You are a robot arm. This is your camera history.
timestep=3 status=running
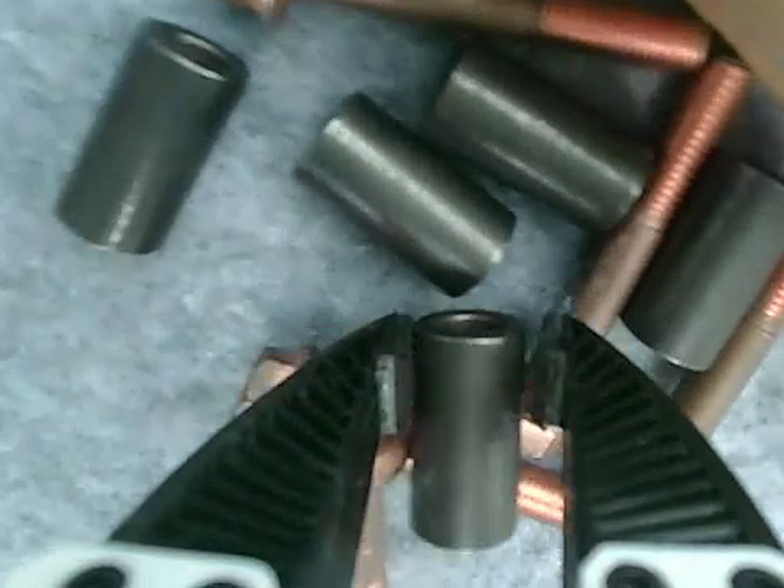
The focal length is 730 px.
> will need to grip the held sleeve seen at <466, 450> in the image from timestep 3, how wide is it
1.6 centimeters.
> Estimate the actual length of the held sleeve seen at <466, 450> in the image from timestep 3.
3.6 centimeters.
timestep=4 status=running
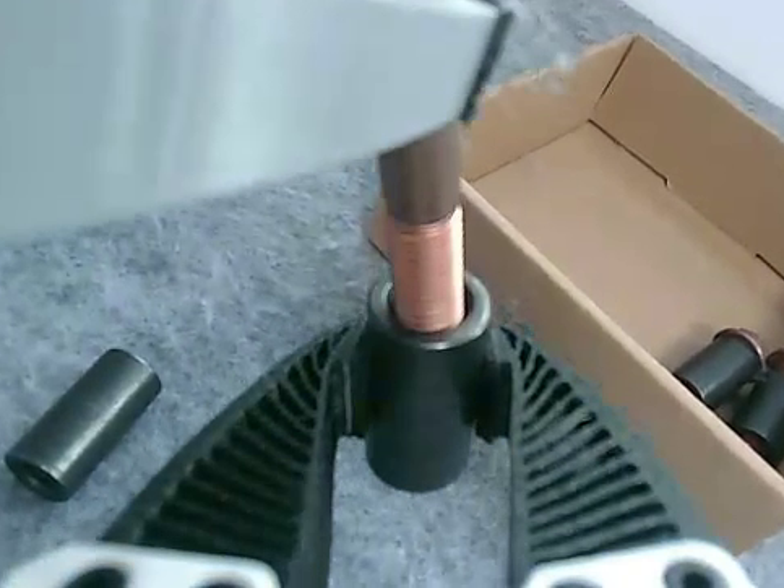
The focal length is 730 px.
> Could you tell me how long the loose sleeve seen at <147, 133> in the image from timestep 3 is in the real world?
3.6 centimeters.
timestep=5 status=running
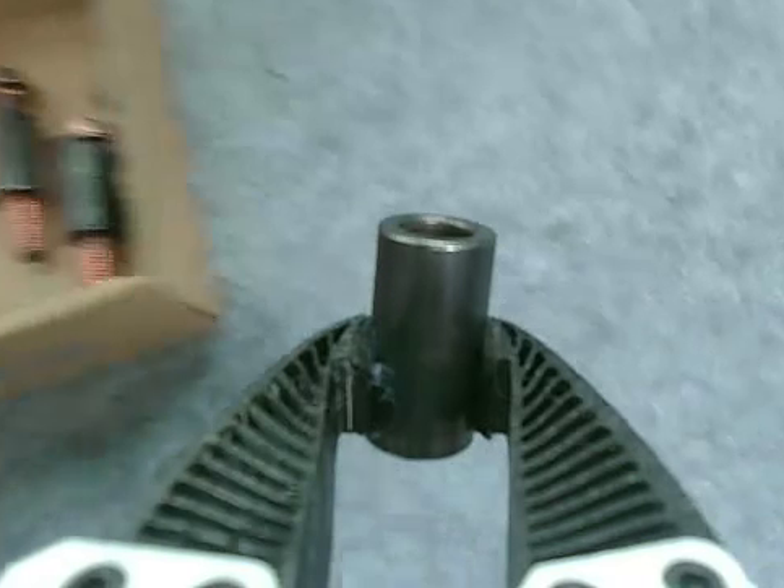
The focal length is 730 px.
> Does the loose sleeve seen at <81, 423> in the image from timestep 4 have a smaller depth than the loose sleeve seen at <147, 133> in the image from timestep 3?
Nope.
